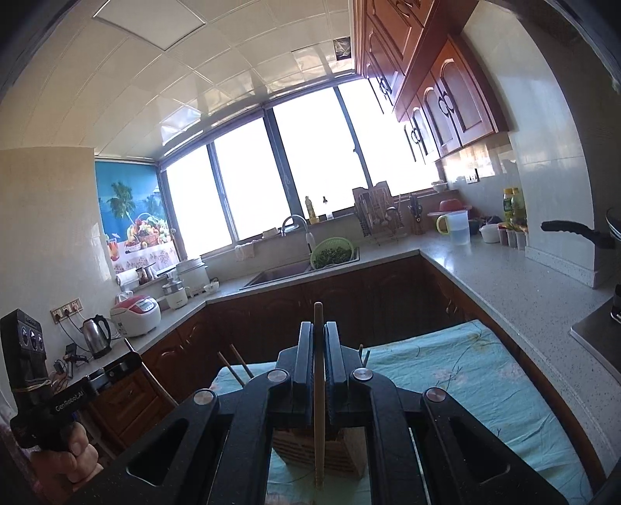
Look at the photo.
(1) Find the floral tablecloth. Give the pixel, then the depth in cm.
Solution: (466, 385), 33.6 centimeters
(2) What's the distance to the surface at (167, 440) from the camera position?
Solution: About 4.6 centimeters from the camera.
